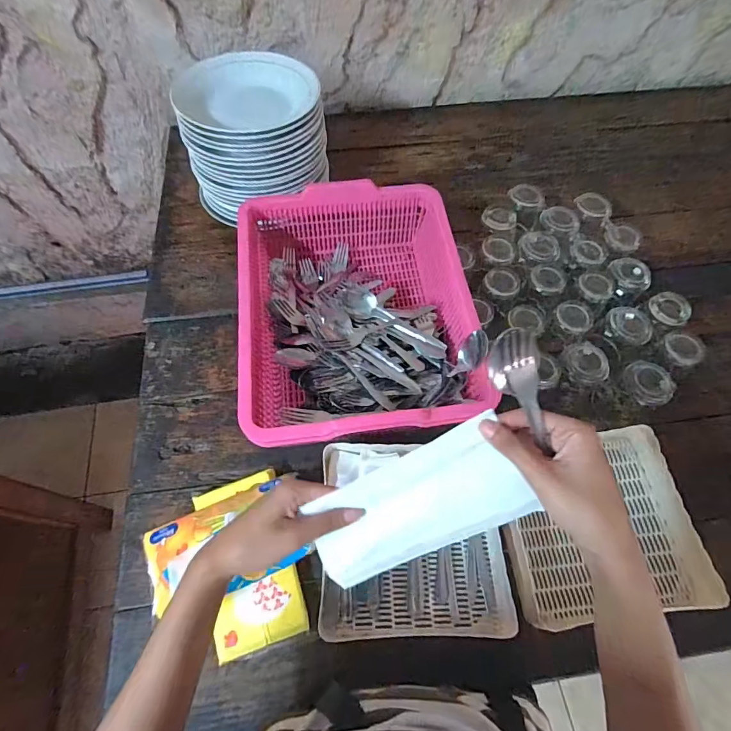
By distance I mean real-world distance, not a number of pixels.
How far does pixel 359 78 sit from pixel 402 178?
27.8cm

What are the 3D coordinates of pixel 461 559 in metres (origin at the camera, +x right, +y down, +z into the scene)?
(0.119, 0.240, 0.523)

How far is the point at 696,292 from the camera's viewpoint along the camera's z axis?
2.565 feet

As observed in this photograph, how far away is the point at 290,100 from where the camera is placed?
68.3 centimetres

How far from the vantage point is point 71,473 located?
125.5 centimetres

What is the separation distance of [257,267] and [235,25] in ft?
1.801

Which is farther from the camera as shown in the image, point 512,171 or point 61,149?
point 61,149

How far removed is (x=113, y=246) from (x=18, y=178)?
265 mm

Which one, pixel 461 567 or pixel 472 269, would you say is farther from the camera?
pixel 472 269

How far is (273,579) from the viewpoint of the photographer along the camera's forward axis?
1.622 ft

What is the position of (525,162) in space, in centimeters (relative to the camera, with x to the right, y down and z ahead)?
(33.6, -42.6, 89.0)

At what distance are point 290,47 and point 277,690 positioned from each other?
1081 millimetres

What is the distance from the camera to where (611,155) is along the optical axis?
85.8 cm

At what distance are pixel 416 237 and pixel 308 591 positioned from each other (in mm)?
551

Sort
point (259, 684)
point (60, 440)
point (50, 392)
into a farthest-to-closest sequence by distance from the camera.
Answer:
point (50, 392) → point (60, 440) → point (259, 684)

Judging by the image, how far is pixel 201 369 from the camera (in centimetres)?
64.6

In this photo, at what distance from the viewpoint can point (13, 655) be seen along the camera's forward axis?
81.8cm

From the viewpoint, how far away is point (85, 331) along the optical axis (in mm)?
1426

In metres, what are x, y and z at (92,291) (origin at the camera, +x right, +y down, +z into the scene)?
(-0.875, -0.237, 1.356)

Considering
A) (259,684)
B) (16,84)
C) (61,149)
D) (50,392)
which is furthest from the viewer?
(50,392)

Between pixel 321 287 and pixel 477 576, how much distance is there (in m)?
0.460

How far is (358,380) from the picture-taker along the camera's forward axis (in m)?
0.567

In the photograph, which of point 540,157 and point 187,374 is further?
point 540,157
